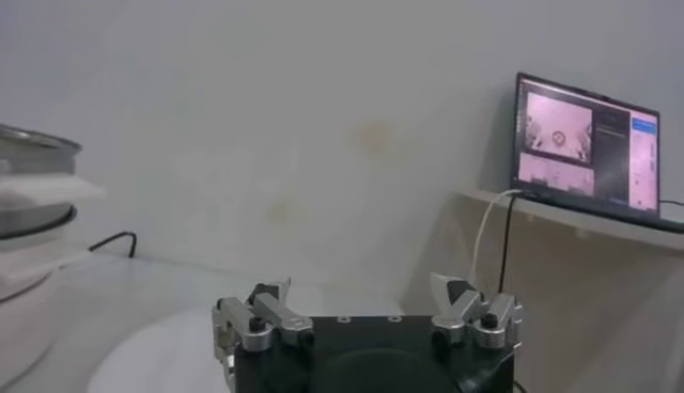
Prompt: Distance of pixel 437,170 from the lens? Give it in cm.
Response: It's roughly 75.6cm from the lens.

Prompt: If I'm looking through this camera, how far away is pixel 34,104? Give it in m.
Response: Looks like 0.624m.

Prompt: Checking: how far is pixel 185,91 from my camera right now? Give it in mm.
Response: Around 660mm.

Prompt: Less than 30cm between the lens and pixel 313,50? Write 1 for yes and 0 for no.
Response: 0

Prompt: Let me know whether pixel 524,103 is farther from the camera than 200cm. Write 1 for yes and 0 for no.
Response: 0

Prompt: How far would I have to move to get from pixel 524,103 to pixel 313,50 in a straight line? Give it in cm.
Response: Roughly 44.6cm.

